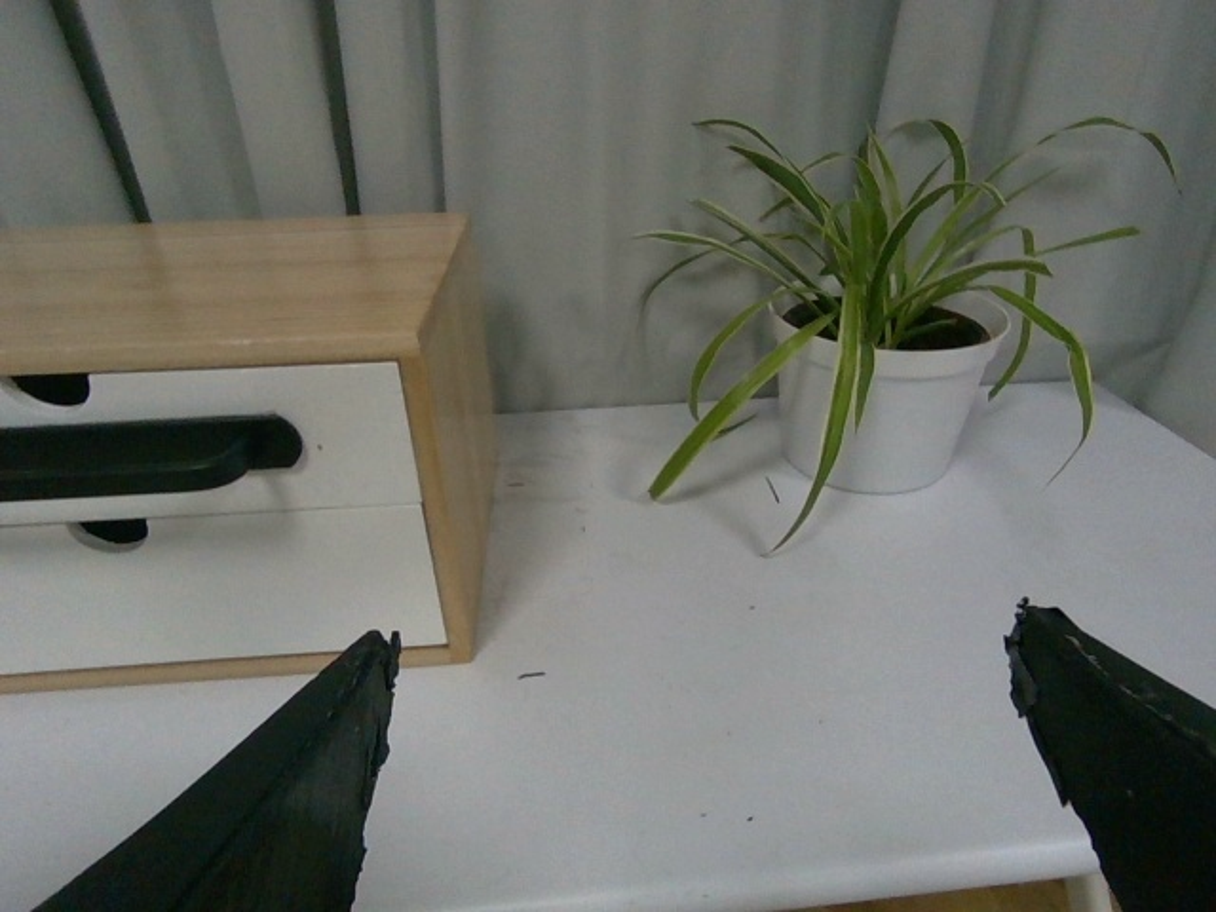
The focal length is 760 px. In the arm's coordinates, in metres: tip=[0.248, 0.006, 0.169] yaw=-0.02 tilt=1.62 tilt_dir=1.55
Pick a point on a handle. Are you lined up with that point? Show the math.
Handle: pixel (145, 458)
Spot straight below the gripper: below the image
Error right in the image ≈ -0.223 m
Error up in the image ≈ 0.227 m
Image right, in the arm's axes = (cos(yaw), sin(yaw)) = (cos(-0.02), sin(-0.02)) = (1.000, -0.020)
Image up, in the arm's axes = (-sin(yaw), cos(yaw)) = (0.020, 1.000)
Move = error right × image right + error up × image up = -0.223 × (1.000, -0.020) + 0.227 × (0.020, 1.000) = (-0.218, 0.231) m
New position = tip + move = (0.248, 0.006) + (-0.218, 0.231) = (0.030, 0.237) m
Distance to move = √((-0.218)² + 0.231²) = 0.318 m
Lined up (within 0.02 m)? 0.318 ≥ 0.02, so no
